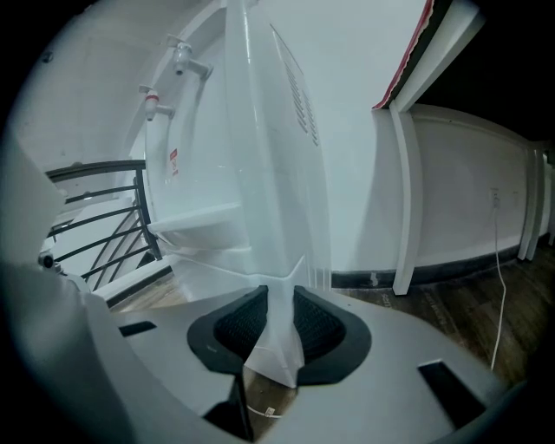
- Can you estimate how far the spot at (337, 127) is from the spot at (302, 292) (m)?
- 0.537 metres
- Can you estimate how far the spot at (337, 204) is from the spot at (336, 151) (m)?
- 0.194 metres
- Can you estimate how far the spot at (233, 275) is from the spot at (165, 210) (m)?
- 0.232 metres
